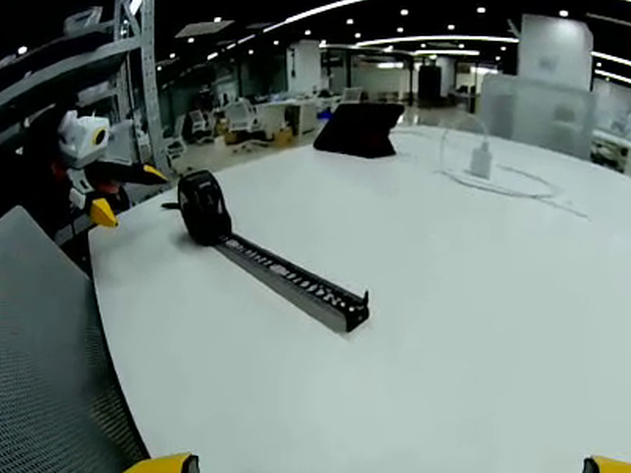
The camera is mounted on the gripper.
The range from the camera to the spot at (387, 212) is 17 in.
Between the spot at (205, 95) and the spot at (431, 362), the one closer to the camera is the spot at (431, 362).
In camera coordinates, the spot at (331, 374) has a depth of 8 in.
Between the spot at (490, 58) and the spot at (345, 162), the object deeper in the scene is the spot at (490, 58).
